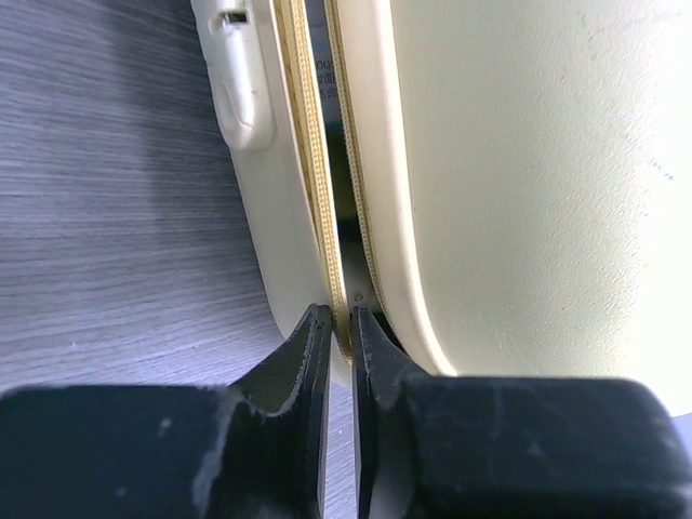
(1) What is the depth value of the lid @ (519,162)? Use metres. Reply in plain English.
Solution: It's roughly 0.120 metres from the lens.
(2) From the lid @ (519,162), how far is the surface at (119,253)? Use metres. Reply in plain English.
Solution: 0.175 metres or so.
(3) whats closer to the camera the surface at (610,181) or the surface at (439,364)
Reply in plain English.
Solution: The nearer one is the surface at (610,181).
(4) What depth does the camera see the surface at (536,84) at? Use metres. Reply in plain English.
Solution: It's about 0.113 metres away.
(5) Could you estimate how far the surface at (489,70) is from the camera? Use metres. Reply in plain English.
Solution: Estimated at 0.115 metres.
(6) What is the distance between the camera and the surface at (348,236)? Use metres. Reply in plain English.
Solution: About 0.136 metres.
